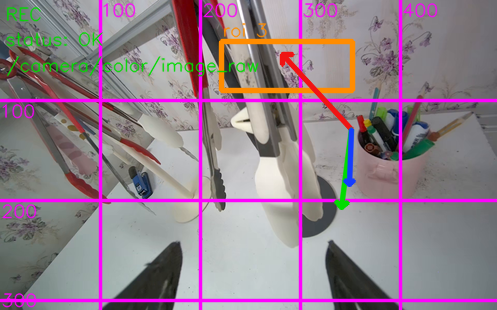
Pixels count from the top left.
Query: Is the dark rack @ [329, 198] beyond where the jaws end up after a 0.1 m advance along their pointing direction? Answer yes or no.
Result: yes
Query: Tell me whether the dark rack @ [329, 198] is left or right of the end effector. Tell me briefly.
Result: right
